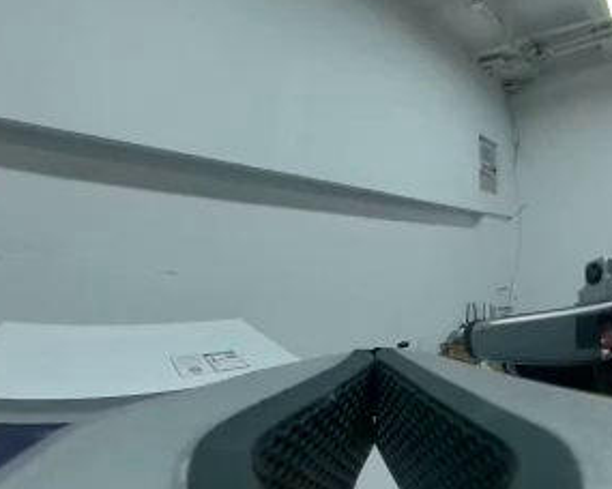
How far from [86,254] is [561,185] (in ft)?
12.541

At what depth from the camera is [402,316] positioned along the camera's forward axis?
2.288 metres

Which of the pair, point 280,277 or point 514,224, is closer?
point 280,277

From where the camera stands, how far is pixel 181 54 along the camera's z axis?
1251 mm

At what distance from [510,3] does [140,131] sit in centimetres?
305.9

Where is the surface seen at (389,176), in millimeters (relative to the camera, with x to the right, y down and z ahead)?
(526, -429, 1981)

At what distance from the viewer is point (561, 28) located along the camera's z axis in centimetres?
184.4

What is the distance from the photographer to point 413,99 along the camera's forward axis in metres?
2.076

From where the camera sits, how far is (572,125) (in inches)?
98.90

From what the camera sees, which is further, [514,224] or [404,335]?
[514,224]

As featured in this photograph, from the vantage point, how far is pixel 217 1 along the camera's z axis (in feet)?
4.221

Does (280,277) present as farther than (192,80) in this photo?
Yes

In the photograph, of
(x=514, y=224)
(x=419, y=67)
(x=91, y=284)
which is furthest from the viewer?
(x=514, y=224)

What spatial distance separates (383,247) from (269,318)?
887 millimetres

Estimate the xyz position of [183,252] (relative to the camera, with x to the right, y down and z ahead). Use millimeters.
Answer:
(-554, 41, 1486)

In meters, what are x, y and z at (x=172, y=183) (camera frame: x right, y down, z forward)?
(-0.602, -0.261, 1.437)

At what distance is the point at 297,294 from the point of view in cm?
181.2

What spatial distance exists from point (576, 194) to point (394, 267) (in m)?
2.206

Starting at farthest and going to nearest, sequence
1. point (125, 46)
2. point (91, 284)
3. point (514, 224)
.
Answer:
point (514, 224) > point (91, 284) > point (125, 46)

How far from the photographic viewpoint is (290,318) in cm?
179.9

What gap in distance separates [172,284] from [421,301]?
5.763 ft

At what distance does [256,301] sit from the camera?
168.6 cm

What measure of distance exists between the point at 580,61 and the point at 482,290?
9.094 ft
